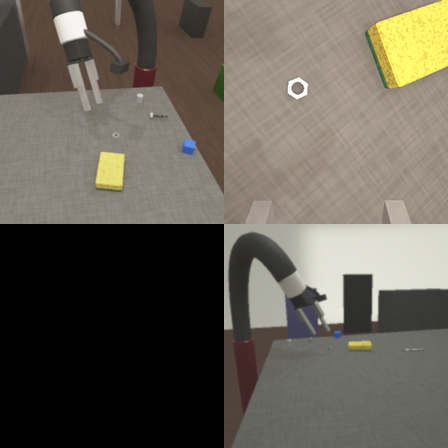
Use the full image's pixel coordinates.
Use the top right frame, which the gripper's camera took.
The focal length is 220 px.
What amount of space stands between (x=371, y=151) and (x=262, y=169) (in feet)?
0.332

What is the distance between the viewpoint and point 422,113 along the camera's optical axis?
0.753 feet

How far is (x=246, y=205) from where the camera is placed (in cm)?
18.2

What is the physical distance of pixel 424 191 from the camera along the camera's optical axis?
0.233m

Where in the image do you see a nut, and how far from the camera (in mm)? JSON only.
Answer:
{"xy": [301, 83], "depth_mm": 185}

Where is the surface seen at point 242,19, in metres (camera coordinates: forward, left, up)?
(0.176, 0.078, 0.077)

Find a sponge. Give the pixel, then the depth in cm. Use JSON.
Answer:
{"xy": [419, 42], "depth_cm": 19.5}

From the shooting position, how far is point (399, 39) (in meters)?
0.189

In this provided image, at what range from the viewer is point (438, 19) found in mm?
200

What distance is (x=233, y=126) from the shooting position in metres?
0.177

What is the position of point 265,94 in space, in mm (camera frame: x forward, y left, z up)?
(184, 60, 15)

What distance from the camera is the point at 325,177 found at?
201 millimetres

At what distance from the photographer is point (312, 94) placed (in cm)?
19.5

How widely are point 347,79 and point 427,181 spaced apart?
0.136 meters
